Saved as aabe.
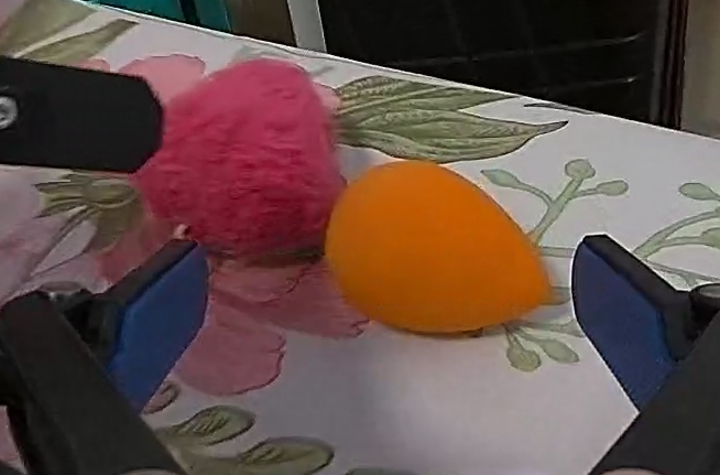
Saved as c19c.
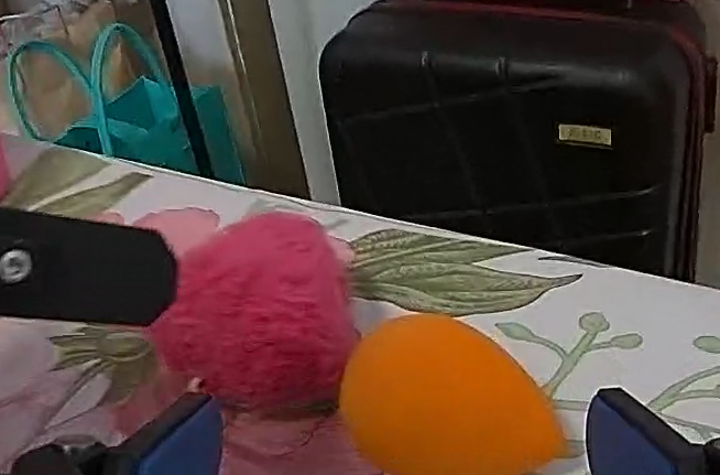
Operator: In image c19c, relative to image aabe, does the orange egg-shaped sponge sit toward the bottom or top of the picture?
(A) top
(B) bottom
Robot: (B) bottom
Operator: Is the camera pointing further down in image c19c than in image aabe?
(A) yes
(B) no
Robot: (B) no
